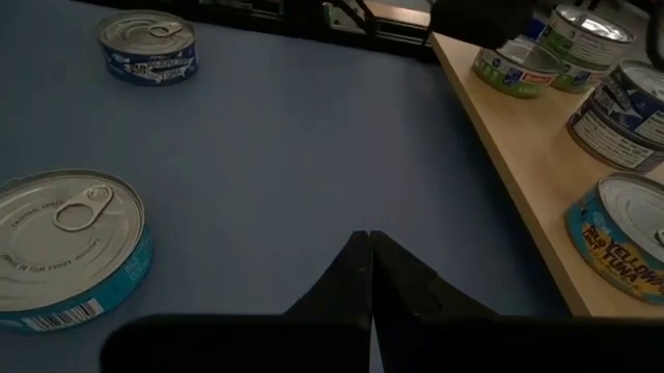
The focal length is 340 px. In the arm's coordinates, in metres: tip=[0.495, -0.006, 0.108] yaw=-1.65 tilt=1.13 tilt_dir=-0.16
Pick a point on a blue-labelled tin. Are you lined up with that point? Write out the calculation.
Blue-labelled tin: pixel (614, 219)
Spot straight below the gripper: (316, 357)
Error right in the image ≈ 0.168 m
Error up in the image ≈ 0.066 m
Image right, in the arm's axes = (cos(yaw), sin(yaw)) = (cos(-1.65), sin(-1.65)) = (-0.079, -0.997)
Image up, in the arm's axes = (-sin(yaw), cos(yaw)) = (0.997, -0.079)
Move = error right × image right + error up × image up = 0.168 × (-0.079, -0.997) + 0.066 × (0.997, -0.079) = (0.053, -0.173) m
Goal = tip + move = (0.495, -0.006) + (0.053, -0.173) = (0.548, -0.179) m
Distance to move = √(0.053² + (-0.173)²) = 0.181 m
Lined up (within 0.02 m)? 0.181 ≥ 0.02, so no
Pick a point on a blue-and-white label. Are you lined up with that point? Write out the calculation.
Blue-and-white label: pixel (63, 315)
Spot straight below the gripper: (316, 357)
Error right in the image ≈ -0.128 m
Error up in the image ≈ 0.006 m
Image right, in the arm's axes = (cos(yaw), sin(yaw)) = (cos(-1.65), sin(-1.65)) = (-0.079, -0.997)
Image up, in the arm's axes = (-sin(yaw), cos(yaw)) = (0.997, -0.079)
Move = error right × image right + error up × image up = -0.128 × (-0.079, -0.997) + 0.006 × (0.997, -0.079) = (0.016, 0.127) m
Goal = tip + move = (0.495, -0.006) + (0.016, 0.127) = (0.511, 0.121) m
Distance to move = √(0.016² + 0.127²) = 0.128 m
Lined up (within 0.02 m)? 0.128 ≥ 0.02, so no
